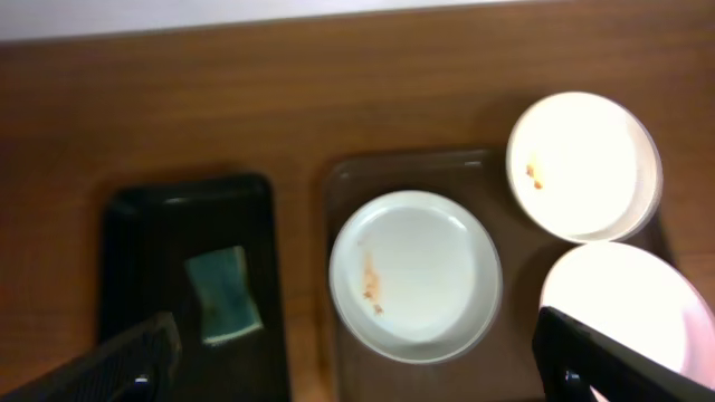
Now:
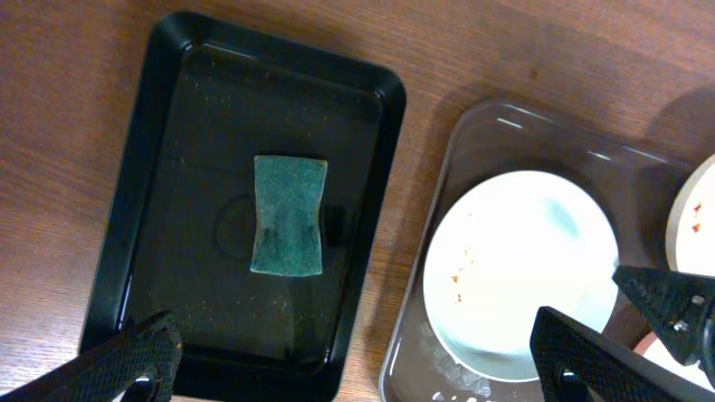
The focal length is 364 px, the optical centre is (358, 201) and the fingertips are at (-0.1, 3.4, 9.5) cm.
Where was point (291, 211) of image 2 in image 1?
[221, 288]
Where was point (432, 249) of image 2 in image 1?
[334, 279]
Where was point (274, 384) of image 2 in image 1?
out of view
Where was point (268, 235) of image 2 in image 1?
[210, 311]
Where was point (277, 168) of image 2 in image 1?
[203, 262]
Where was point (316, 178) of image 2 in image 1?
[233, 259]
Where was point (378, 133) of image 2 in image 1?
[267, 215]
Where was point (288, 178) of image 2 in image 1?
[212, 266]
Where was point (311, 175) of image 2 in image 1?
[228, 259]
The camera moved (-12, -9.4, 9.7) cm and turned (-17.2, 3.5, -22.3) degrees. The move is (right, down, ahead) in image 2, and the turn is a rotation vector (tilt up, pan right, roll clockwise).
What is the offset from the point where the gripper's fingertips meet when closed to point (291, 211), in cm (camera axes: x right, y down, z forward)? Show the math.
Same point in image 1: (221, 288)
Lens distortion: small
With the camera's turn undone = (221, 288) rotated by (17.2, -3.5, 22.3) degrees = (194, 117)
Parallax in x = 194 - 291 = -97 px
Pixels from centre = 194 - 358 = -164 px
Depth = (focal length * move right - pixels from centre * move ahead) / parallax = (364 * (-12) - (-164) * 9.7) / (-97) = (-4368 - (-1590.8)) / (-97) = -2777.2 / (-97) = 28.6 cm
Right of the camera = (x - centre x) * depth / focal length = (291 - 358) * 28.6 / 364 = -5.3 cm
Down from the camera = (y - centre y) * depth / focal length = (211 - 201) * 28.6 / 364 = 0.8 cm
From the fingertips = (right, down, depth) - fingertips = (-5.3, 0.8, 28.6) - (-0.1, 3.4, 9.5) = (-5.2, -2.6, 19.1) cm
Between the fingers? no
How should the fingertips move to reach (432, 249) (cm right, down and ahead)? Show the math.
Same point in image 1: (334, 279)
Lens distortion: small
With the camera's turn undone = (334, 279) rotated by (17.2, -3.5, 22.3) degrees = (306, 152)
Parallax in x = 306 - 432 = -126 px
Pixels from centre = 306 - 358 = -52 px
Depth = (focal length * move right - pixels from centre * move ahead) / parallax = (364 * (-12) - (-52) * 9.7) / (-126) = (-4368 - (-504.4)) / (-126) = -3863.6 / (-126) = 30.7 cm
Right of the camera = (x - centre x) * depth / focal length = (432 - 358) * 30.7 / 364 = 6.2 cm
Down from the camera = (y - centre y) * depth / focal length = (249 - 201) * 30.7 / 364 = 4.0 cm
From the fingertips = (right, down, depth) - fingertips = (6.2, 4.0, 30.7) - (-0.1, 3.4, 9.5) = (6.3, 0.6, 21.2) cm
Between the fingers? no
